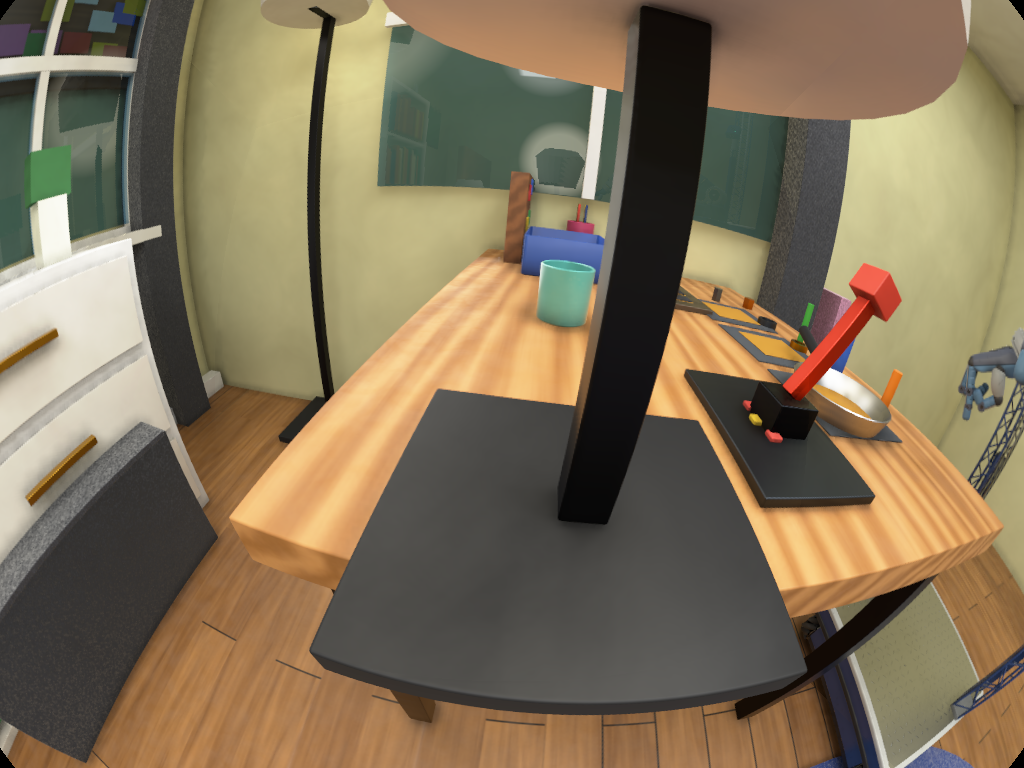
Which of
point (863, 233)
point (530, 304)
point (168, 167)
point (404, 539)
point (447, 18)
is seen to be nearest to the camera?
point (447, 18)

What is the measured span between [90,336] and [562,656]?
111.5cm

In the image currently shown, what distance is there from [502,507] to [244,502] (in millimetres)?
182

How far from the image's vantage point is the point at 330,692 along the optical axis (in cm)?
58.7

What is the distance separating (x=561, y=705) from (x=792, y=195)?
1.427 meters

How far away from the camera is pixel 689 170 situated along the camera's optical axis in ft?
0.383

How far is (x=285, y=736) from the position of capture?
45.5 cm

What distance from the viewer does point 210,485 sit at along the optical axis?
1.054 m

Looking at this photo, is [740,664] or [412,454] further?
[412,454]

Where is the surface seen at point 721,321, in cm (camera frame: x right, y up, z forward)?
(46.1, 13.7, 73.8)

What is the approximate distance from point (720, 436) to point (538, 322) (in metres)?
0.332

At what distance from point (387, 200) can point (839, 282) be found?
1825 millimetres

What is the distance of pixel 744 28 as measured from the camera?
0.259 ft

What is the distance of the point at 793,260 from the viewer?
97.0 centimetres

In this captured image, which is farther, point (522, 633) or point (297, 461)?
point (297, 461)

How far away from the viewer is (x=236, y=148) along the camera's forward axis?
3.559 ft

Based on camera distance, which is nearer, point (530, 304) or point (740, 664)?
point (740, 664)

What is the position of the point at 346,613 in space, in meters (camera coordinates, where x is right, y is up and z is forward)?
(-0.075, -0.104, 0.139)

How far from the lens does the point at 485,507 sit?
0.211m

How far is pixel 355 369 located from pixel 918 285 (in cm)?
273.1

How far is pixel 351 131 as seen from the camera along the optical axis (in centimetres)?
107.0

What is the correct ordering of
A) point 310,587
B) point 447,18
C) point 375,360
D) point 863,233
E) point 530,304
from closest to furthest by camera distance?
point 447,18 → point 375,360 → point 530,304 → point 310,587 → point 863,233

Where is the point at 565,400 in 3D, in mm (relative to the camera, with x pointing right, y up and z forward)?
(54, -17, 379)
